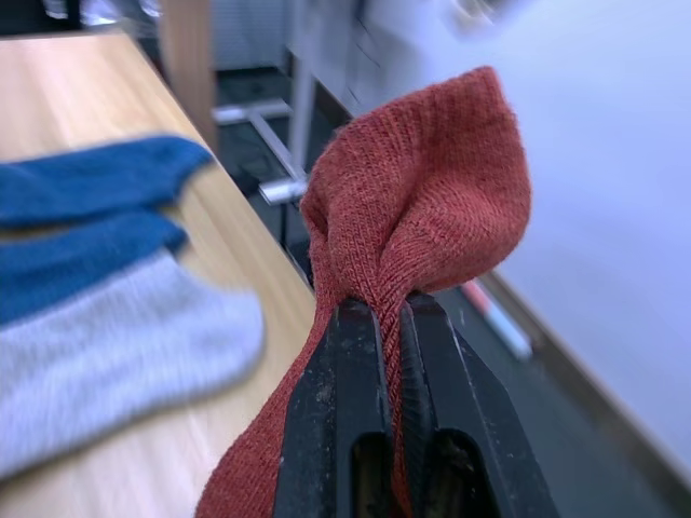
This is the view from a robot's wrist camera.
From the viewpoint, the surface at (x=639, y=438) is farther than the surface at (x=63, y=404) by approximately sixty-five centimetres.
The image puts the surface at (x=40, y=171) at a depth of thirty centimetres.
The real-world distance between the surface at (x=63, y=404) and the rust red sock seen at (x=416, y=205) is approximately twenty-two centimetres.
